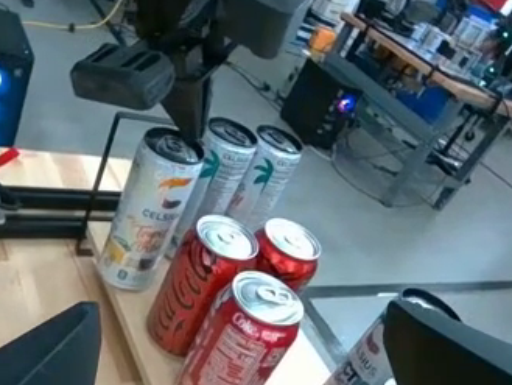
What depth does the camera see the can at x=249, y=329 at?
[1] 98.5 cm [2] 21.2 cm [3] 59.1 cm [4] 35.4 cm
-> 4
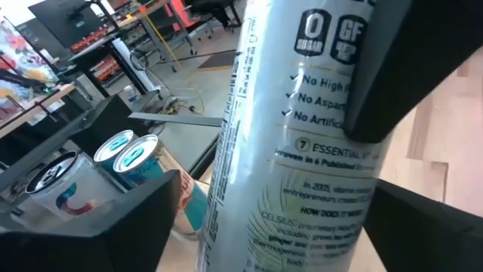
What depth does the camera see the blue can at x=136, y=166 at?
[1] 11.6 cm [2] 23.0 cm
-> 2
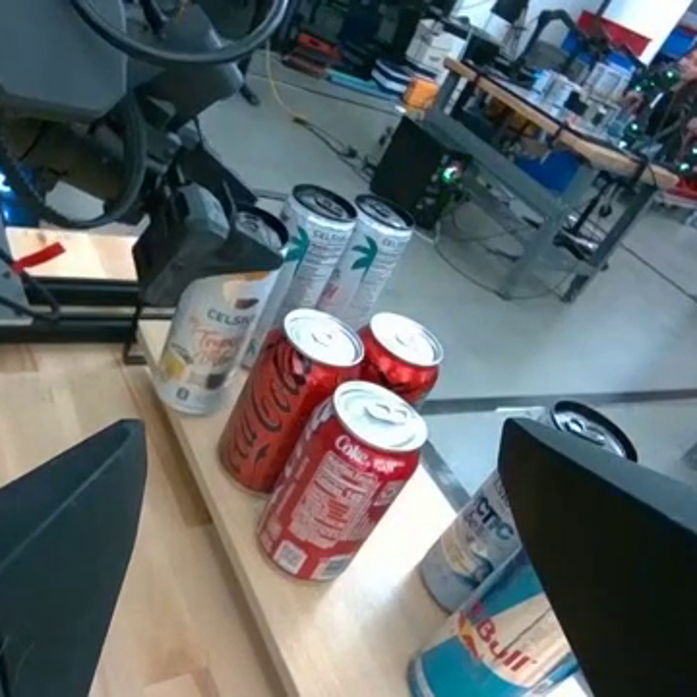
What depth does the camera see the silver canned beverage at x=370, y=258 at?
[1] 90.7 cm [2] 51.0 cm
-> 2
